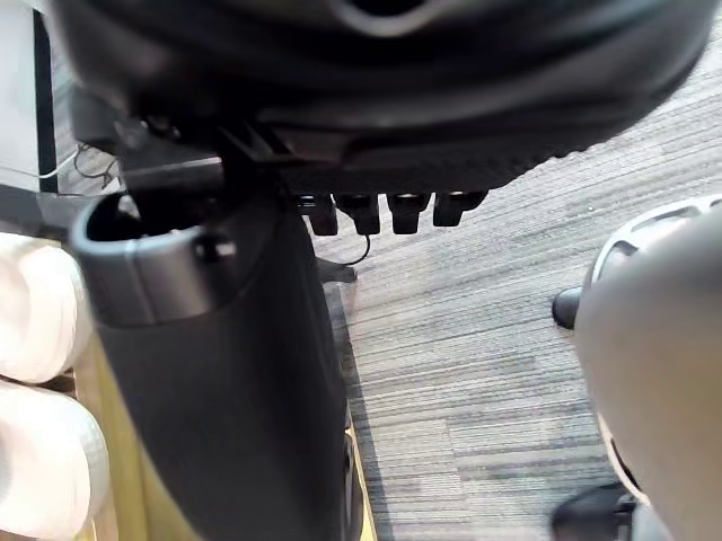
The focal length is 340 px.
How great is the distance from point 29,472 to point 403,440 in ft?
1.632

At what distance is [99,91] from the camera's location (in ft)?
0.148

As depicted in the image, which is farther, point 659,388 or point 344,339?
point 344,339

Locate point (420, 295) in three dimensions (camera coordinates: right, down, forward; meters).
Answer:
(0.089, 0.036, 0.581)

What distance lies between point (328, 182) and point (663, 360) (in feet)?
0.463

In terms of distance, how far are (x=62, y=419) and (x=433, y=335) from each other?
475 millimetres

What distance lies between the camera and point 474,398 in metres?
0.536

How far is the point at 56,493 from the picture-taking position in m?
0.170

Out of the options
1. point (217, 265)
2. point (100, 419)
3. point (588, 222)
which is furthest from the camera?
point (588, 222)

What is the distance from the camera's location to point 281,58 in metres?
0.042

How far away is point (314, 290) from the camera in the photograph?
67mm

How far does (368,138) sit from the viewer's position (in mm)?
52

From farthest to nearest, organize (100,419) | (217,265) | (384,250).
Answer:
(384,250) > (100,419) > (217,265)

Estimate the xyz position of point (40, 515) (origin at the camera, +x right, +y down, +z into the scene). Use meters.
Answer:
(-0.176, 0.129, 0.174)

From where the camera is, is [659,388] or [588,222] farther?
[588,222]

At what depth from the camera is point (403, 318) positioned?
591 mm

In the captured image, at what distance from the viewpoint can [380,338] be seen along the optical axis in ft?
1.978

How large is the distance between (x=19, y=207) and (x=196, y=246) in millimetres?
236

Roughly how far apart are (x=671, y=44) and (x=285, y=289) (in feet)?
0.207

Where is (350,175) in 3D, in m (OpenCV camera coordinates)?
(-0.004, -0.020, 0.068)

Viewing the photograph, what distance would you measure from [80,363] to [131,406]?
0.210 meters

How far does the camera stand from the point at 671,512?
132 millimetres

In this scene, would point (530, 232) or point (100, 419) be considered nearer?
point (100, 419)
